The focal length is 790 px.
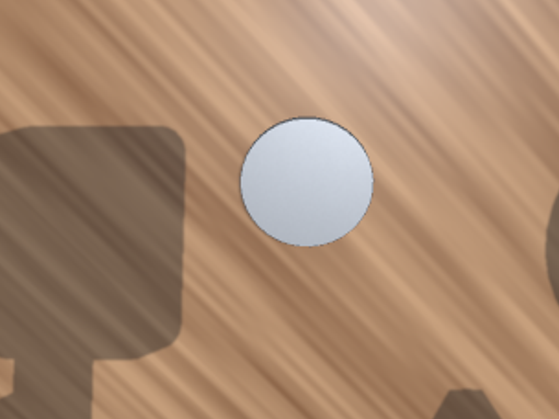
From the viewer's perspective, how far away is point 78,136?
0.499ft

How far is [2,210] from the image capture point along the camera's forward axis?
0.16 m

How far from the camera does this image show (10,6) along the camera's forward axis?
0.477 ft

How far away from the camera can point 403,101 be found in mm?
148

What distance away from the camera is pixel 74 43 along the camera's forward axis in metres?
0.15

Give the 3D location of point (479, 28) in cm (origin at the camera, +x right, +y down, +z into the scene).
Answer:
(3.6, -3.3, 14.3)

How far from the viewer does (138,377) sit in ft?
0.55

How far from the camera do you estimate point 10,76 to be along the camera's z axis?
0.15m

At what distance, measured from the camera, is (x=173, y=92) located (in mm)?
149
